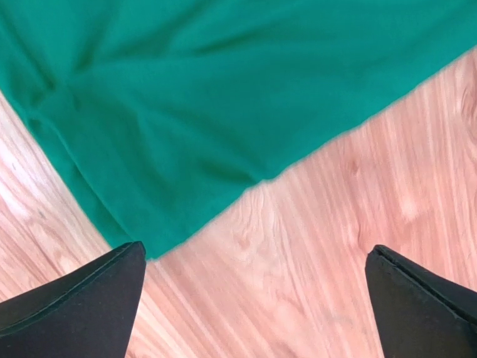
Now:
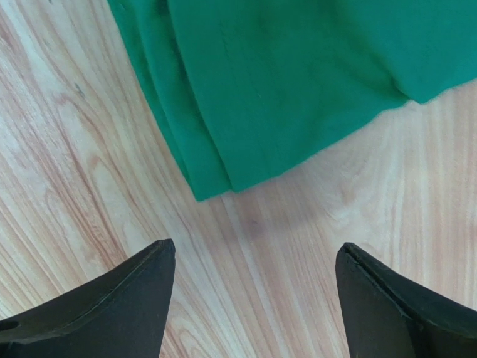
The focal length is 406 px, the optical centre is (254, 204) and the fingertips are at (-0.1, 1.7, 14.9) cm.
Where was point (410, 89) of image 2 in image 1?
[257, 175]
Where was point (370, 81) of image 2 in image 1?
[230, 175]
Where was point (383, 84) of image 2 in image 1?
[238, 175]
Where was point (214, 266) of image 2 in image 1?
[157, 308]
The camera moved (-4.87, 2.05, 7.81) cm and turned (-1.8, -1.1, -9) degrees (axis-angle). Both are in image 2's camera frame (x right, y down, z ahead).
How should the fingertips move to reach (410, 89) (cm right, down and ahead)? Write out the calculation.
In image 1: (257, 175)
Lens distortion: small
Corrected for the turn = (257, 175) rotated by (1.8, 1.1, 9) degrees = (270, 164)
Parallax in x = 270 - 410 = -140 px
Pixels from centre = 270 - 254 = 16 px
Depth = (focal length * move right - pixels from centre * move ahead) / parallax = (406 * (-4.87) - 16 * 7.81) / (-140) = (-1977.22 - 124.96) / (-140) = -2102.18 / (-140) = 15.0 cm
Right of the camera = (x - centre x) * depth / focal length = (410 - 254) * 15.0 / 406 = 5.8 cm
Down from the camera = (y - centre y) * depth / focal length = (89 - 204) * 15.0 / 406 = -4.2 cm
From the fingertips = (right, down, depth) - fingertips = (5.8, -4.2, 15.0) - (-0.1, 1.7, 14.9) = (5.9, -5.9, 0.1) cm
Is that point where the fingertips would close? no
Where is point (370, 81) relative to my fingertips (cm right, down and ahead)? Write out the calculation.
In image 1: (230, 175)
Lens distortion: small
Corrected for the turn = (230, 175) rotated by (1.8, 1.1, 9) degrees = (244, 159)
Parallax in x = 244 - 370 = -126 px
Pixels from centre = 244 - 254 = -10 px
Depth = (focal length * move right - pixels from centre * move ahead) / parallax = (406 * (-4.87) - (-10) * 7.81) / (-126) = (-1977.22 - (-78.1)) / (-126) = -1899.12 / (-126) = 15.1 cm
Right of the camera = (x - centre x) * depth / focal length = (370 - 254) * 15.1 / 406 = 4.3 cm
Down from the camera = (y - centre y) * depth / focal length = (81 - 204) * 15.1 / 406 = -4.6 cm
From the fingertips = (right, down, depth) - fingertips = (4.3, -4.6, 15.1) - (-0.1, 1.7, 14.9) = (4.4, -6.3, 0.2) cm
Is that point where the fingertips would close? no
